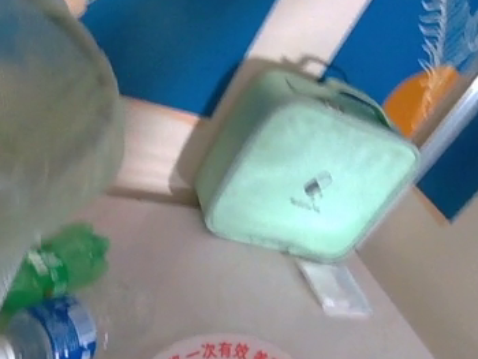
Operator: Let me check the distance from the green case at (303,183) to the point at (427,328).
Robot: Roughly 0.369 m
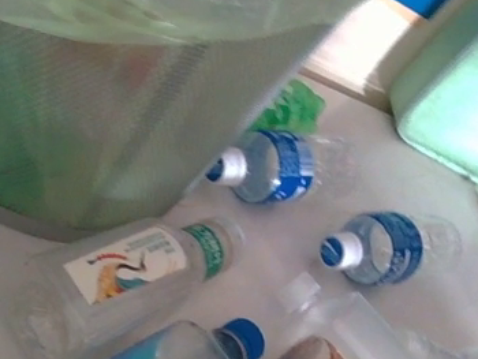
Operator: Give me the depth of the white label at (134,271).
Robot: Roughly 0.290 m
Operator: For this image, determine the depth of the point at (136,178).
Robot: Roughly 0.313 m
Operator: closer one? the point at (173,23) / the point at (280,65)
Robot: The point at (173,23)
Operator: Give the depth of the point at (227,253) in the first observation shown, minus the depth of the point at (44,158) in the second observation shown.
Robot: 0.432 m
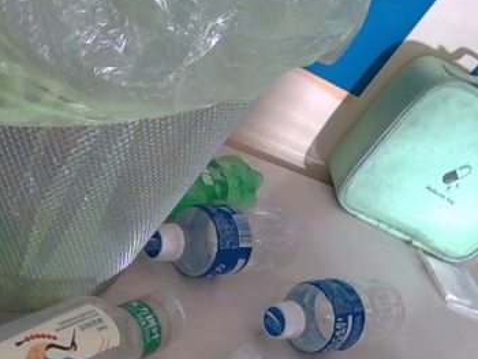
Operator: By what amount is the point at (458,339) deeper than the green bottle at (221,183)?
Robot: Roughly 0.142 m
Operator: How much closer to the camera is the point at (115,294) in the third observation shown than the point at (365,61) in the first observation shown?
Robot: 0.361 m
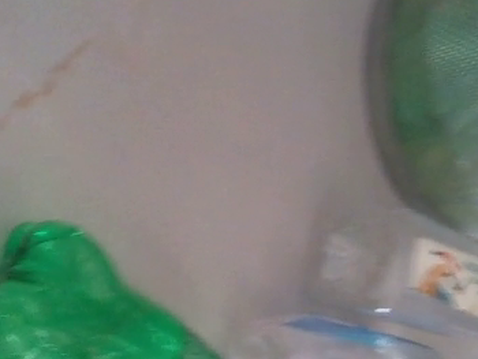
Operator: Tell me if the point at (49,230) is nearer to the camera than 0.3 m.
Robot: Yes
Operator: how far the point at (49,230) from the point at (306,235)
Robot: Roughly 0.159 m
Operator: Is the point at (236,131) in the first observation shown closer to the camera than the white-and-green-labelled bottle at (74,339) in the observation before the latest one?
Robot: No
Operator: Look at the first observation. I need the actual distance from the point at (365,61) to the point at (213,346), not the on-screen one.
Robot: Roughly 0.742 m
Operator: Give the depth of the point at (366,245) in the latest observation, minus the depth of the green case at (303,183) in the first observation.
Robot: -0.440 m
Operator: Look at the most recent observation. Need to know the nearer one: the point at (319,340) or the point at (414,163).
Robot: The point at (319,340)
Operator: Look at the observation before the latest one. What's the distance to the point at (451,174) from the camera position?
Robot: Roughly 0.729 m
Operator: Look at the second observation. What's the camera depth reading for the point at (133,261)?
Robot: Roughly 0.294 m
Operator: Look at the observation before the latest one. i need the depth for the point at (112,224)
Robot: Roughly 0.308 m
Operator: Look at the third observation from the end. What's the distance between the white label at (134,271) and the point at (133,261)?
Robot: Roughly 0.006 m
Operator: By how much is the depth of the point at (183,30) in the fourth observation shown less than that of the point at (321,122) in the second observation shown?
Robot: 0.386 m
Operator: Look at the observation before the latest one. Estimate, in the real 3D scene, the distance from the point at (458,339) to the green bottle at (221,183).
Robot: Roughly 0.373 m
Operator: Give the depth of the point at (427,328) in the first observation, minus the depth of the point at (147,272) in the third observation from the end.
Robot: 0.591 m
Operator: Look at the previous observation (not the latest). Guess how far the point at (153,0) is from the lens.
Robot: Roughly 0.195 m
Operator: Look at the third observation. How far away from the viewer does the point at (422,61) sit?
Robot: Roughly 0.710 m
